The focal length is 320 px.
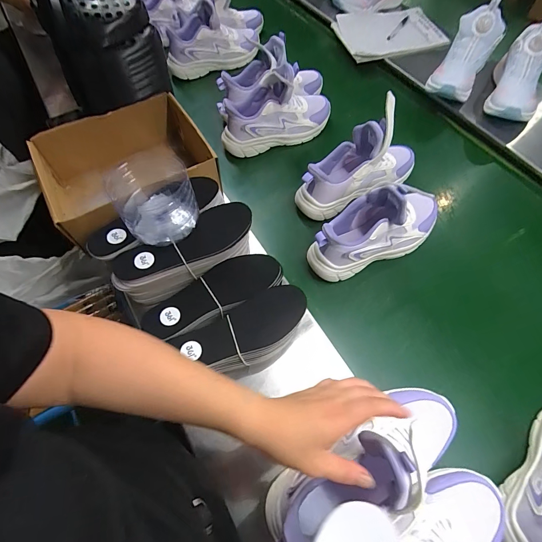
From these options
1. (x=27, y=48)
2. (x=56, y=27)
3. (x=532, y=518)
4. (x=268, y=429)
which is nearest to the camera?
(x=268, y=429)

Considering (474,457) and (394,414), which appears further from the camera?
(474,457)

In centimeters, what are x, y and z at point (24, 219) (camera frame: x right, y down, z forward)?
(-78.2, -16.2, 102.8)

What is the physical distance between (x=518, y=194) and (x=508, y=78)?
25.4 cm

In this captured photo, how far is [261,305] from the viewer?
45.9 cm

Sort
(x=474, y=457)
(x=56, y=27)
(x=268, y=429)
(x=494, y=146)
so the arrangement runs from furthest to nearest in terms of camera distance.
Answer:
(x=494, y=146), (x=56, y=27), (x=474, y=457), (x=268, y=429)

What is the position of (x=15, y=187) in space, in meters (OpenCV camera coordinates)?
(-0.796, -0.261, 1.011)

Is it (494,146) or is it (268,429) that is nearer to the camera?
(268,429)

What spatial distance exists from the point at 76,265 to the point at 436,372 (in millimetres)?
1002

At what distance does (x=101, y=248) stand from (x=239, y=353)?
0.823 feet

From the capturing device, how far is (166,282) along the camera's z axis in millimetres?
478

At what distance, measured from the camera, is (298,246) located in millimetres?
593

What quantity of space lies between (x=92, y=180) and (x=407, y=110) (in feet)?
2.418

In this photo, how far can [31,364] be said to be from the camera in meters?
0.223

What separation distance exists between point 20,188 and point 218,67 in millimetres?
719

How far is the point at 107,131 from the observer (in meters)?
0.615

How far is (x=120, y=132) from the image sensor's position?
618 millimetres

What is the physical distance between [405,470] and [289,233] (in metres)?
0.414

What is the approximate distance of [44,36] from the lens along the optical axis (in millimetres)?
852

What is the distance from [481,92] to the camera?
2.471ft

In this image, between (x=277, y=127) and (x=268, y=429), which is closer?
(x=268, y=429)

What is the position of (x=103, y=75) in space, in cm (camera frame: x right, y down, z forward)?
(-29.9, -34.9, 57.8)

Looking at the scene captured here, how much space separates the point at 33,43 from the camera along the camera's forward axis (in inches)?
35.47
